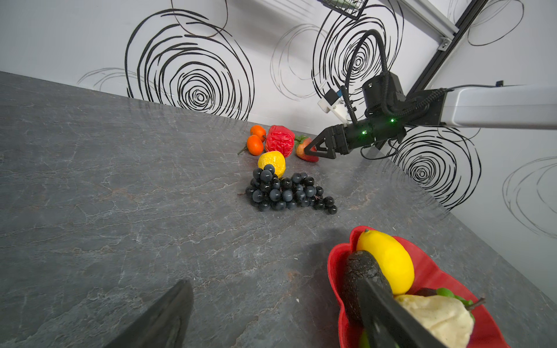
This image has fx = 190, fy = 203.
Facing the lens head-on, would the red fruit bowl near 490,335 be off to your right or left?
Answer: left
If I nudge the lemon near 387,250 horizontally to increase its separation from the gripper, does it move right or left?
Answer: right
